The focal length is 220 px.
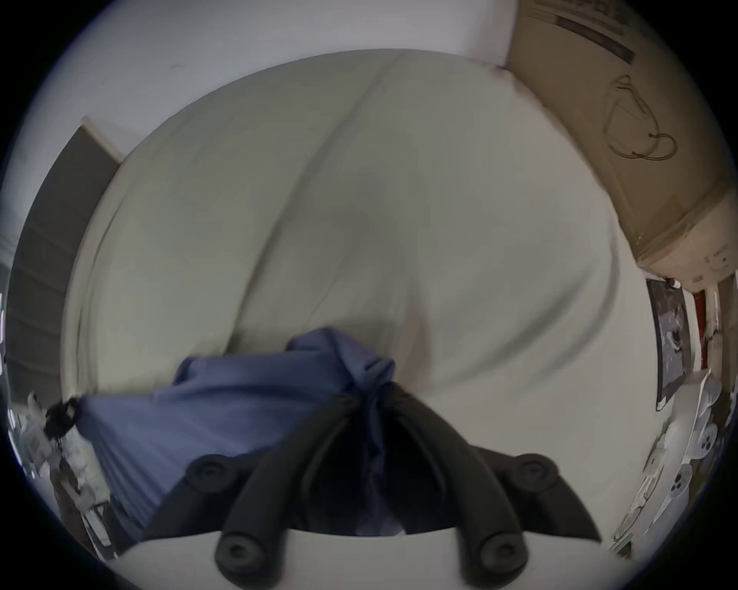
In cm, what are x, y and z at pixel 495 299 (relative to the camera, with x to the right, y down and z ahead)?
(7.9, 0.2, 12.1)

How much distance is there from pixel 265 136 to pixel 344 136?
0.327 ft

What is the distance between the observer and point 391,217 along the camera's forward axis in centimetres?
14.1

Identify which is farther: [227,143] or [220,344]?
[227,143]

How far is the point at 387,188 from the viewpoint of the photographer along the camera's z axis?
14.9 centimetres

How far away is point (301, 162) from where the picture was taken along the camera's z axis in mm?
166

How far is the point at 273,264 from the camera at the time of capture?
0.451ft

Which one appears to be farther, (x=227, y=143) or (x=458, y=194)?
(x=227, y=143)

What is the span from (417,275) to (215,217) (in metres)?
0.179

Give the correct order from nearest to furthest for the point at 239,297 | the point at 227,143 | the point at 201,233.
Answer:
1. the point at 239,297
2. the point at 201,233
3. the point at 227,143

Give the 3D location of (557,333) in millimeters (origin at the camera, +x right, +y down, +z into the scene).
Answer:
(129, 26, 111)

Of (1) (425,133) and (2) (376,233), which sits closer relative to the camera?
(2) (376,233)

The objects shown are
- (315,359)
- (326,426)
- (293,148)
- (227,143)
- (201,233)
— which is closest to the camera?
(326,426)

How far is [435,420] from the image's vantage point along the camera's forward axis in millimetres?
71

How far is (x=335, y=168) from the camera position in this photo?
159 millimetres

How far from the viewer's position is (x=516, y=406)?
10.2cm

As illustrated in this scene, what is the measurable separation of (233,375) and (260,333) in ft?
0.104

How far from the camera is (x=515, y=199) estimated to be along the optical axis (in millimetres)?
142

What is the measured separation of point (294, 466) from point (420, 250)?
0.127 metres

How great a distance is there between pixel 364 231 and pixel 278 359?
0.312ft

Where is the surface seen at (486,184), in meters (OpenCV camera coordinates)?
(0.096, -0.090, 0.147)

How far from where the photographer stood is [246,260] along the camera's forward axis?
140 millimetres

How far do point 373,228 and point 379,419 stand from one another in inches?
4.42
